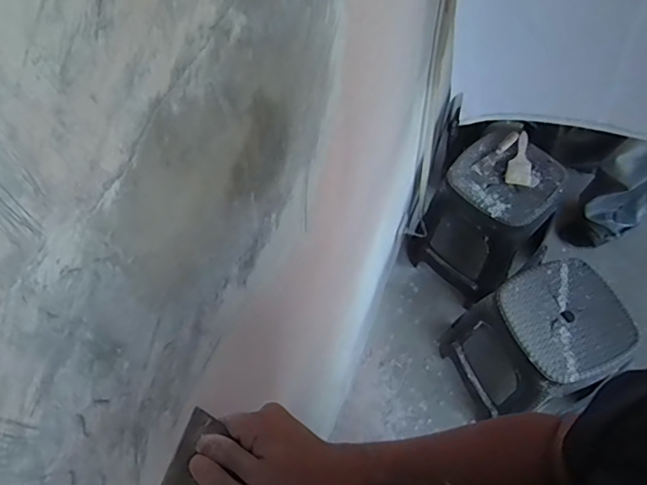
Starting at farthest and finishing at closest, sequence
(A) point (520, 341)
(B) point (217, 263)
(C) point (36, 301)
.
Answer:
(A) point (520, 341), (B) point (217, 263), (C) point (36, 301)

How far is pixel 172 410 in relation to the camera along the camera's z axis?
36.6 cm

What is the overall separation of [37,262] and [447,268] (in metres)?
1.522

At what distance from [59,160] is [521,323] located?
1151 millimetres

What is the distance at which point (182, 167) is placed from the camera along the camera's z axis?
0.915 ft

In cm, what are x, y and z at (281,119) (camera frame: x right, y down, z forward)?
(-3.5, -10.0, 39.1)

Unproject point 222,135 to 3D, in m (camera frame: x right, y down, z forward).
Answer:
(-0.065, -0.069, 0.310)

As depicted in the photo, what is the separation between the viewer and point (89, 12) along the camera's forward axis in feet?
0.610

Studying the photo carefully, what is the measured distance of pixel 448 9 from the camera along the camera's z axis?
2.962ft

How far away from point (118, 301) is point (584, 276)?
4.058ft

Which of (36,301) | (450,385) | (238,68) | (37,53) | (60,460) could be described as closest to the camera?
(37,53)

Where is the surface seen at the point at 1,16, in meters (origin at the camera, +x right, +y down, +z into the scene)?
(-0.104, -0.073, 0.155)

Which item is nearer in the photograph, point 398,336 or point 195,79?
point 195,79

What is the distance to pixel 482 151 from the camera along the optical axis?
1409mm

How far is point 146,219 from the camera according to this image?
0.849 feet

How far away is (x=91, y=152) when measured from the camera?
0.209m

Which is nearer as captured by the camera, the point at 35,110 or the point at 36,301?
the point at 35,110

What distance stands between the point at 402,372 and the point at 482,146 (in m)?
0.759

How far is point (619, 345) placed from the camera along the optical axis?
3.697ft

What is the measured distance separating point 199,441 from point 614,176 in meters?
1.578

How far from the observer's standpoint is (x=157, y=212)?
0.877 ft

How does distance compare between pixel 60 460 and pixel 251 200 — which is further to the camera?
pixel 251 200

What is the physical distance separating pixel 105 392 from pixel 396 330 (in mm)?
1438
